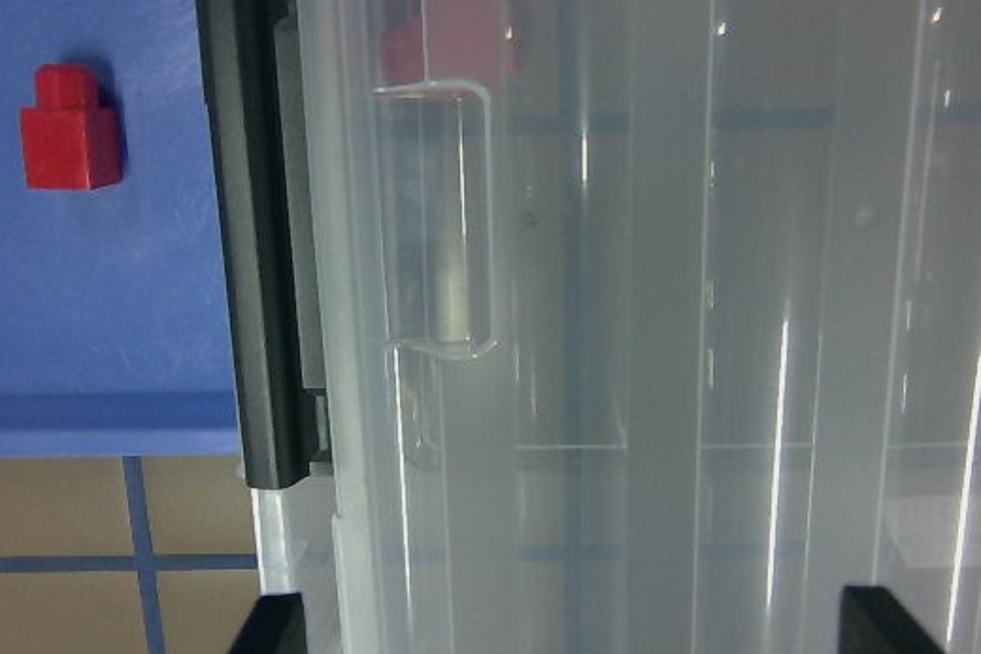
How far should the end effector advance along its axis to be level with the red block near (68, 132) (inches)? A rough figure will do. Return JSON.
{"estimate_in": 10}
